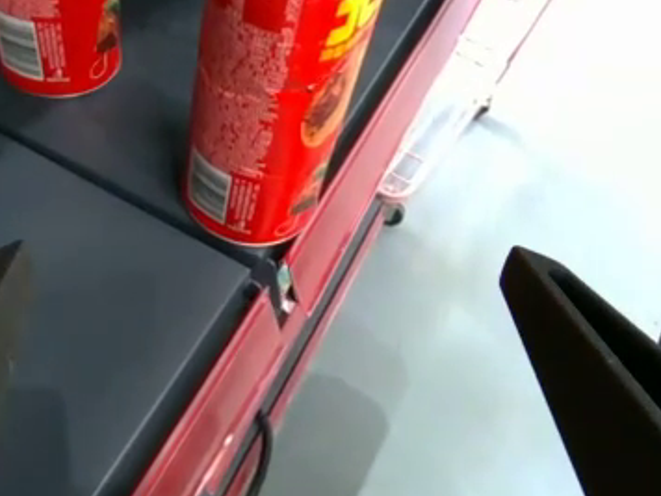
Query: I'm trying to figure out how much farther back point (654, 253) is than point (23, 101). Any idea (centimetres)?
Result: 143.0 cm more distance.
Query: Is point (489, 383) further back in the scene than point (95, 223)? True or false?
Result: true
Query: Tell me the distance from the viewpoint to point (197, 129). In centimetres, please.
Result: Roughly 24.6 cm from the viewpoint.
